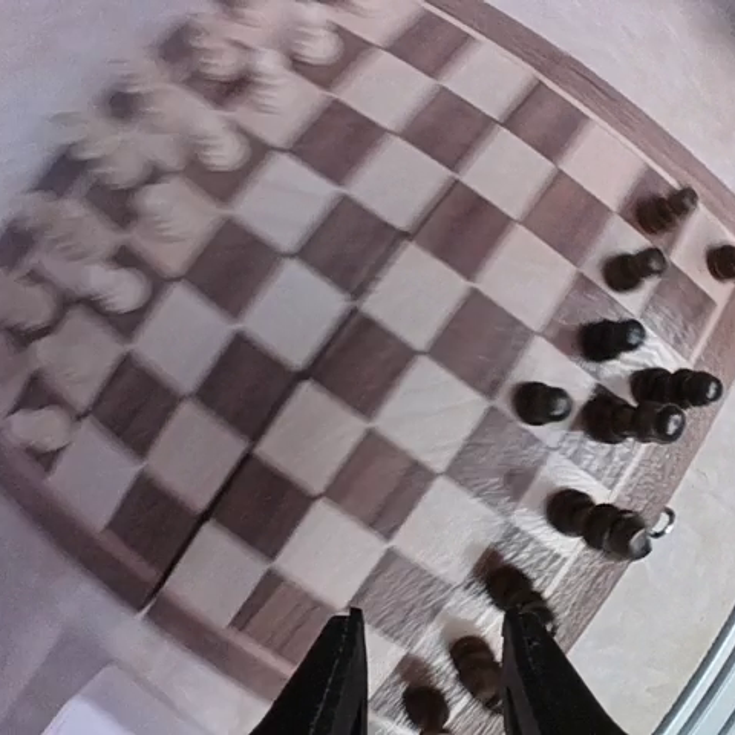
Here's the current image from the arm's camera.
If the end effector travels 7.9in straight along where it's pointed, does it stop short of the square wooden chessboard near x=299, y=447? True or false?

false

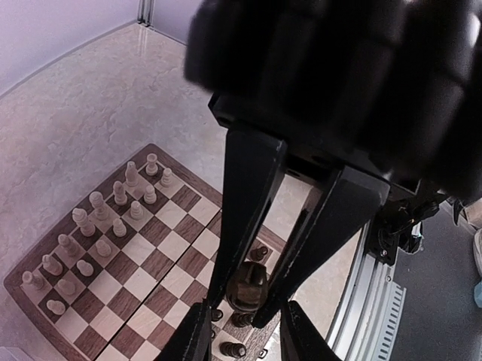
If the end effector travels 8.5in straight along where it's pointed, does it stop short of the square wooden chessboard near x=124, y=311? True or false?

false

